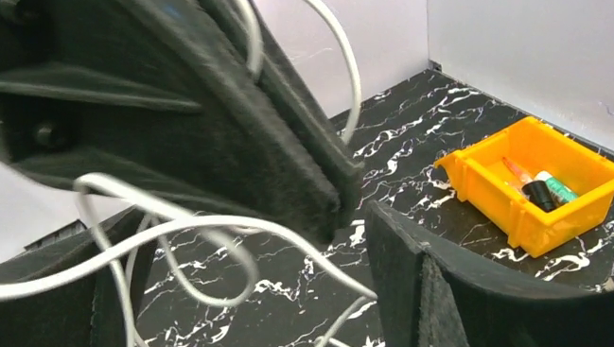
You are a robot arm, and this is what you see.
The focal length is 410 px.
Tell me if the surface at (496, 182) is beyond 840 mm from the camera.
no
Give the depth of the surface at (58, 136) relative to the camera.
9.7 cm
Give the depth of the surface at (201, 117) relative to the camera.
8.0 cm
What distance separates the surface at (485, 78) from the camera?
74.4 cm
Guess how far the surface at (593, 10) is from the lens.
54.4 cm
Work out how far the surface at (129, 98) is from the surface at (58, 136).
3.1 cm
